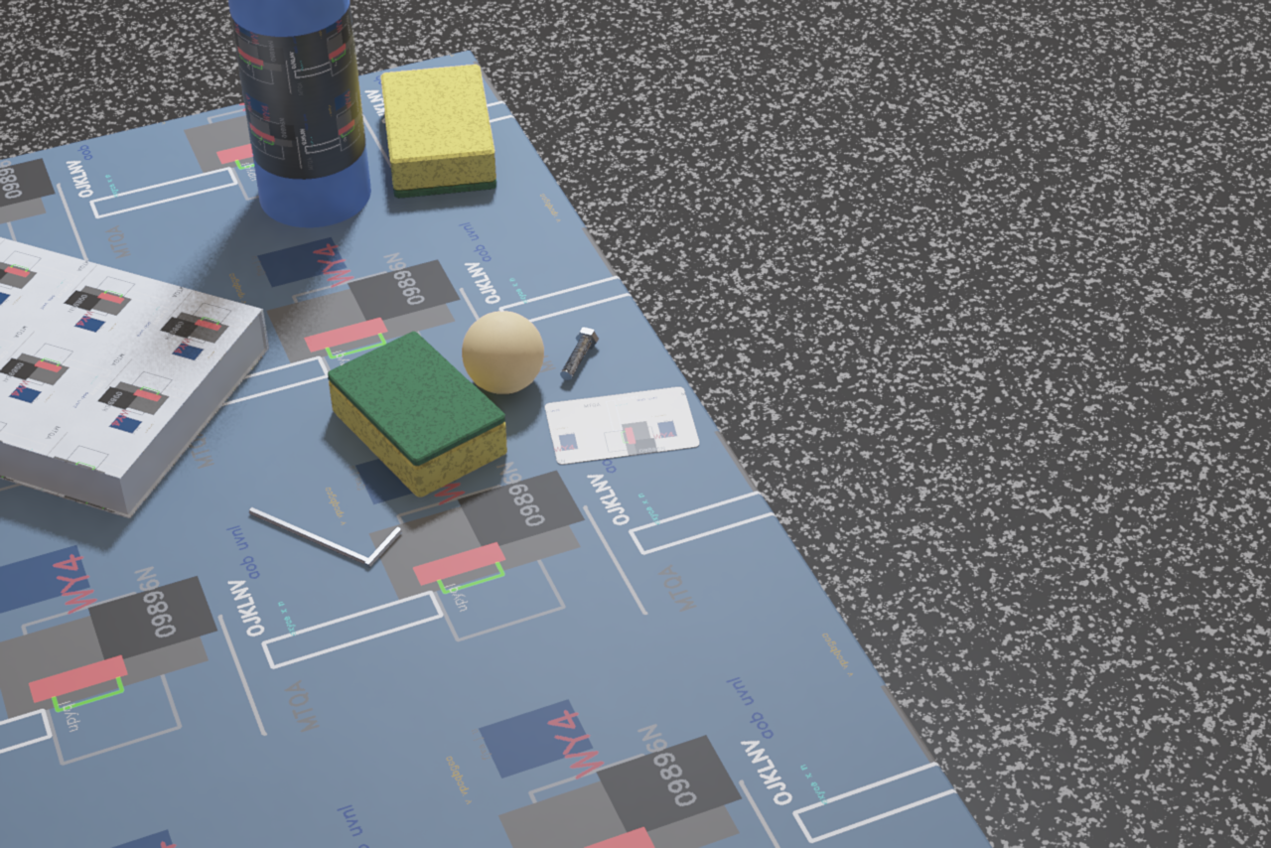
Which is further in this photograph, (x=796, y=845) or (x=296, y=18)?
(x=296, y=18)

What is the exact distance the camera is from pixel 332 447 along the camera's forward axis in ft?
4.32

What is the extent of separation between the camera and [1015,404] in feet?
7.51

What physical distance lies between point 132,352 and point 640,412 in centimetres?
31.0

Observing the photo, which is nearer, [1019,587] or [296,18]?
[296,18]

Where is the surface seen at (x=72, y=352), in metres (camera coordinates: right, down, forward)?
(-0.341, -0.044, 1.333)

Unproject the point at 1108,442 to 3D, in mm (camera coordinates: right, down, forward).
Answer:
(483, 19, 2245)

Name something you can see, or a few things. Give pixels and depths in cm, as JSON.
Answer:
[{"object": "hex key", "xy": [326, 542], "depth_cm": 125.3}, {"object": "bolt", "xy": [579, 352], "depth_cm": 136.4}]

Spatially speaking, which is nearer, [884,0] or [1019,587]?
[1019,587]

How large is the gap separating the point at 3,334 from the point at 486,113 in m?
0.37

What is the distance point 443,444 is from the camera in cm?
127.1

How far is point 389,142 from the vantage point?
149.2 cm

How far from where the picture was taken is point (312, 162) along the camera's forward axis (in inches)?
56.64

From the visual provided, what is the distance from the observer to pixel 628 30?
2.82 meters

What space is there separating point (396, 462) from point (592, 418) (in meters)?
0.12

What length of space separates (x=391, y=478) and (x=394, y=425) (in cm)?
3.4

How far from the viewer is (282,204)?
4.809ft

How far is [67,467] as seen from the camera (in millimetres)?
1268
